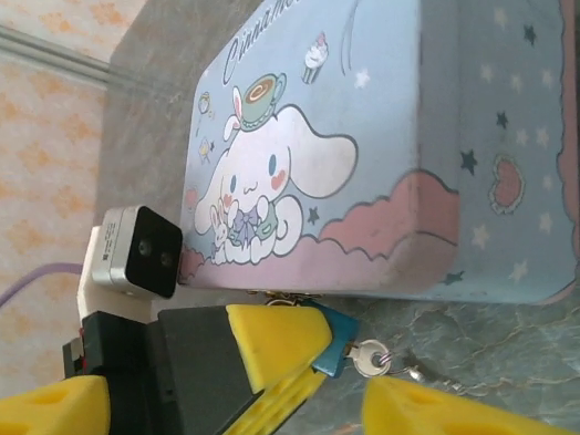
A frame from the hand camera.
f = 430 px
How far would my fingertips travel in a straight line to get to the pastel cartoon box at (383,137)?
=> approx 7.3 centimetres
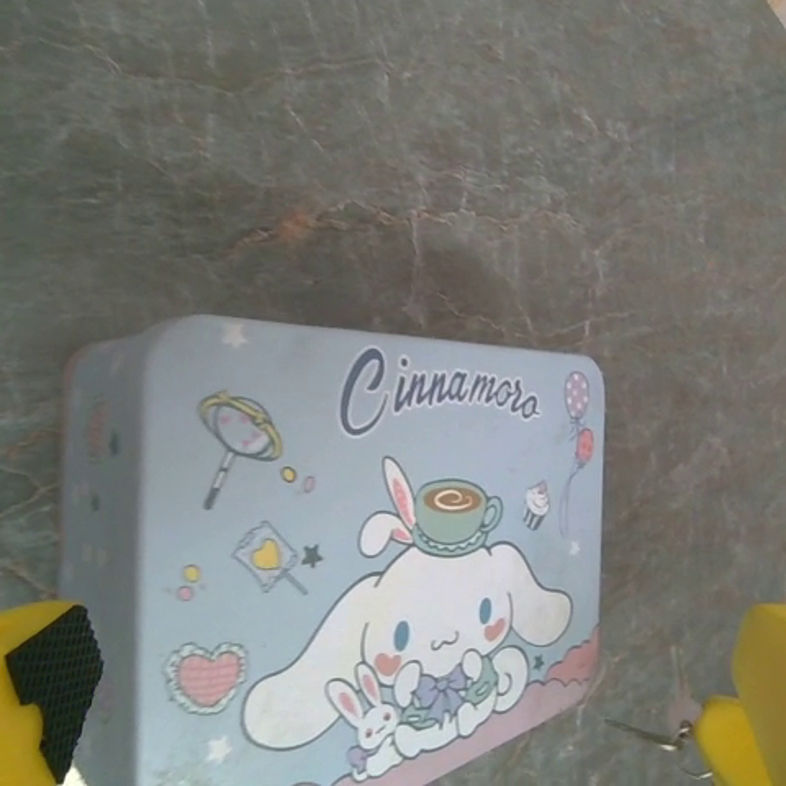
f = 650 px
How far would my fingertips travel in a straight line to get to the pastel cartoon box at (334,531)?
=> approx 7.1 centimetres
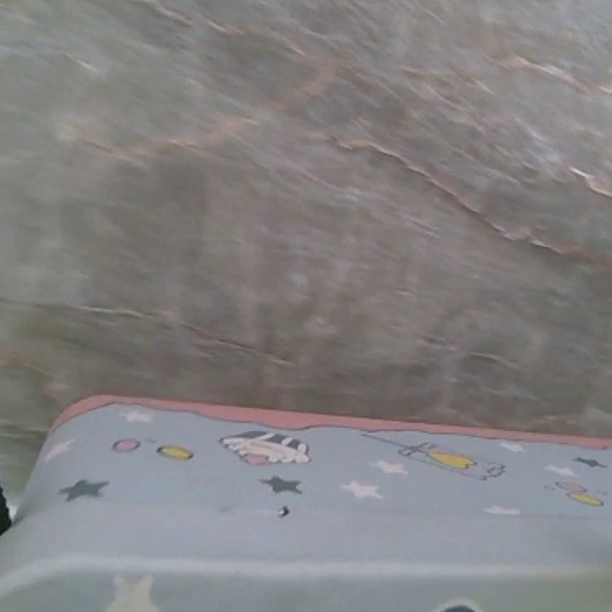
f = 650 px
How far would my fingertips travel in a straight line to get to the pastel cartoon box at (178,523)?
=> approx 2.4 centimetres
